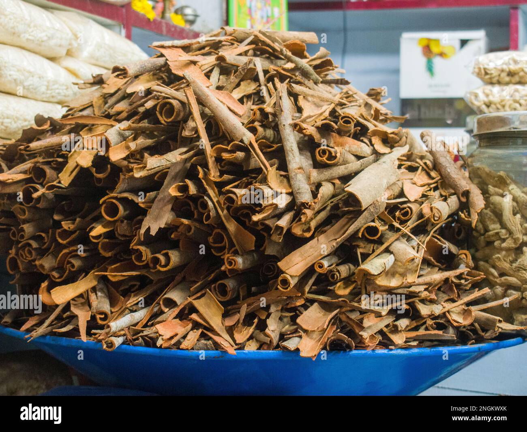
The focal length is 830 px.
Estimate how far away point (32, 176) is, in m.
1.490
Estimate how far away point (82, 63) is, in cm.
180.5
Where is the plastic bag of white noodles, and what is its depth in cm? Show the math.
Position in the image: (98, 42)
Endpoints: (53, 12), (144, 59)
Apparent size = sqrt((144 - 53)^2 + (59 - 12)^2) = 102 px
Physical size ≈ 22.5 cm
Depth = focal length * physical size / apparent size = 830 * 22.5 / 102 = 183.1 cm
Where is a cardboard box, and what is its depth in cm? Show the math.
Position in the image: (439, 63)
Endpoints: (399, 78), (486, 46)
Apparent size = sqrt((486 - 399)^2 + (78 - 46)^2) = 93 px
Physical size ≈ 30.0 cm
Depth = focal length * physical size / apparent size = 830 * 30.0 / 93 = 267.7 cm
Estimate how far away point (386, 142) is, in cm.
150.5
